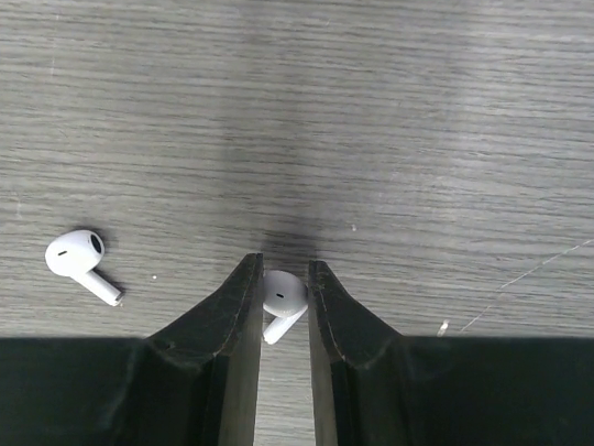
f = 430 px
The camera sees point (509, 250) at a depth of 15.3cm.
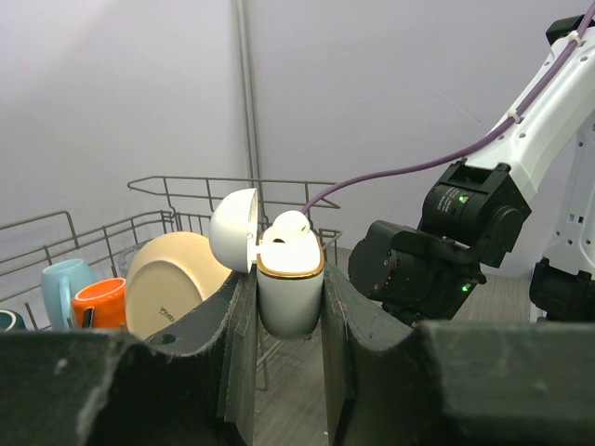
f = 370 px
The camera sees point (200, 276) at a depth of 38.9cm.
